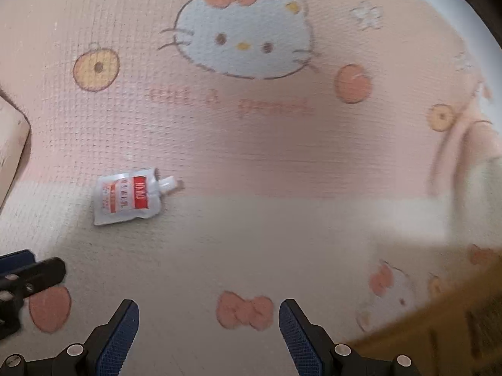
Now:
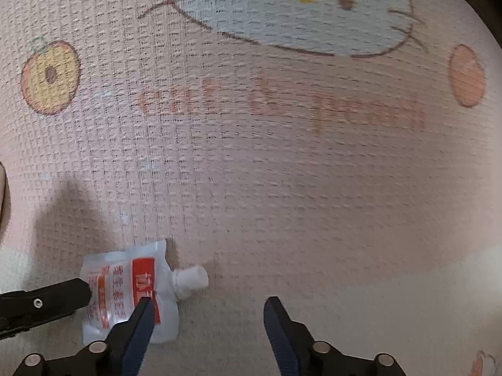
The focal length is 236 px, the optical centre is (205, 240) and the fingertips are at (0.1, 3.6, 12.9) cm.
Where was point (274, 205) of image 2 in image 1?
[213, 154]
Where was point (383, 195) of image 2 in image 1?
[279, 154]
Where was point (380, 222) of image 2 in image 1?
[276, 169]
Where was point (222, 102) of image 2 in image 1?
[192, 99]
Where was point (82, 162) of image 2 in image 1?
[107, 122]
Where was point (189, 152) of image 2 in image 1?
[172, 123]
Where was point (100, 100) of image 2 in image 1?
[127, 89]
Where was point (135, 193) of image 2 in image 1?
[138, 143]
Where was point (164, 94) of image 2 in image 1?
[163, 92]
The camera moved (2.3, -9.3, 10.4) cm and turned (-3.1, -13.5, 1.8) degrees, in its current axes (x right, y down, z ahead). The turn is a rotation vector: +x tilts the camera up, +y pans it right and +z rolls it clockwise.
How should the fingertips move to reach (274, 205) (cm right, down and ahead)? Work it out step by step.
Same point in image 1: (213, 154)
Lens distortion: too large to triangulate
Depth ≈ 13.4 cm
Right of the camera ≈ 4.1 cm
Down from the camera ≈ -2.1 cm
Offset = (right, down, depth) - fingertips = (4.1, -2.1, 13.4) - (0.1, 3.6, 12.9) = (4.0, -5.7, 0.5) cm
Is that point where the fingertips would close? no
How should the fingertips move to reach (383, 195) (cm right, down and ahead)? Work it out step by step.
Same point in image 1: (279, 154)
Lens distortion: too large to triangulate
Depth ≈ 12.2 cm
Right of the camera ≈ 11.8 cm
Down from the camera ≈ -3.0 cm
Offset = (right, down, depth) - fingertips = (11.8, -3.0, 12.2) - (0.1, 3.6, 12.9) = (11.7, -6.6, -0.7) cm
Is that point where the fingertips would close? no
